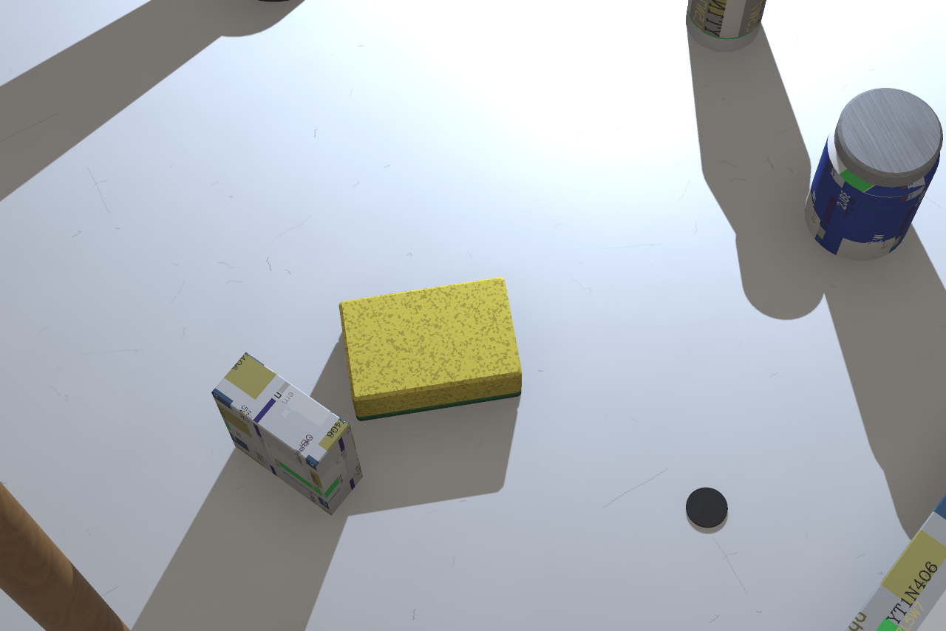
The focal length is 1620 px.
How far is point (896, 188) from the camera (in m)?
0.933
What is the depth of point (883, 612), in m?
0.885
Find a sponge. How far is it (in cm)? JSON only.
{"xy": [430, 349], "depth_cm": 95.8}
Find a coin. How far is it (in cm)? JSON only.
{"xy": [706, 507], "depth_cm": 94.8}
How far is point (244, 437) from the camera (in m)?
0.935
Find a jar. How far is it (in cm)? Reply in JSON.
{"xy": [873, 174], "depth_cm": 92.1}
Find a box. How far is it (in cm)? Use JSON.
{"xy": [289, 433], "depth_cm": 88.2}
